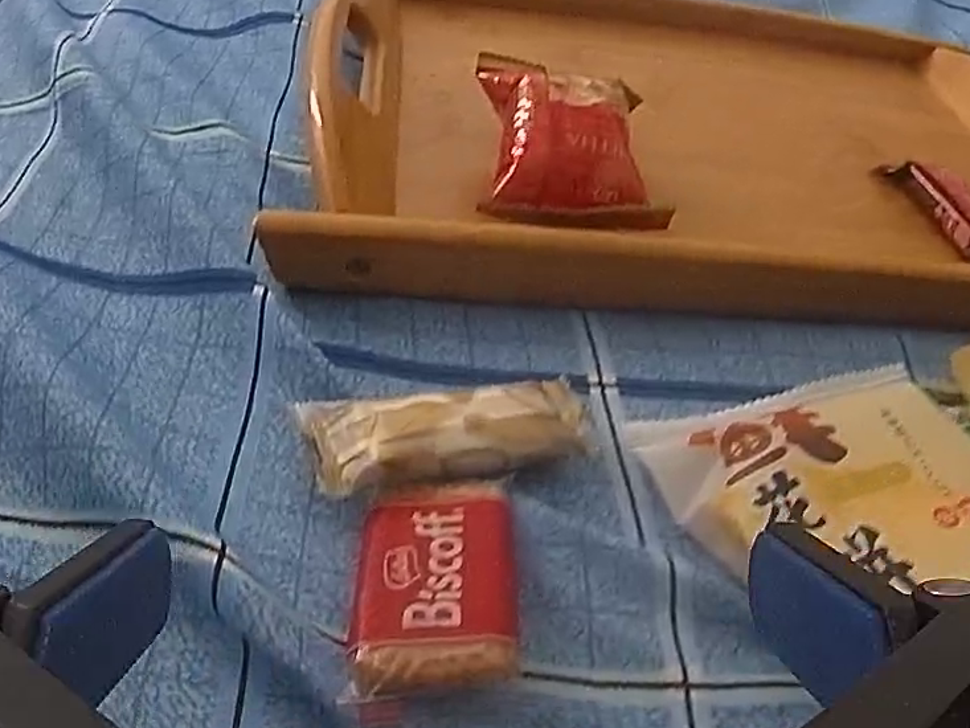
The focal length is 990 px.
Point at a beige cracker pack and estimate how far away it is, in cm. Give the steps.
Location: (443, 432)
Edge pixels: (308, 452), (588, 425)
Apparent size = √((588 − 308)² + (452 − 425)²) = 281 px
Actual size ≈ 7.2 cm
Depth = focal length × actual size / apparent size = 990 × 7.2 / 281 = 25.4 cm
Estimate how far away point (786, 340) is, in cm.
30.7
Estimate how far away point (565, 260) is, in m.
0.30
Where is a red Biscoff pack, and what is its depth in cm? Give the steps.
Location: (434, 602)
Edge pixels: (353, 601), (519, 583)
Apparent size = √((519 − 353)² + (601 − 583)²) = 167 px
Actual size ≈ 3.6 cm
Depth = focal length × actual size / apparent size = 990 × 3.6 / 167 = 21.3 cm
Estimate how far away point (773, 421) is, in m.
0.24
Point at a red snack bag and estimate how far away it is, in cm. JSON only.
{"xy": [563, 142], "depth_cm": 32.1}
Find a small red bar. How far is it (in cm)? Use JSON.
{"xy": [962, 215], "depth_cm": 35.5}
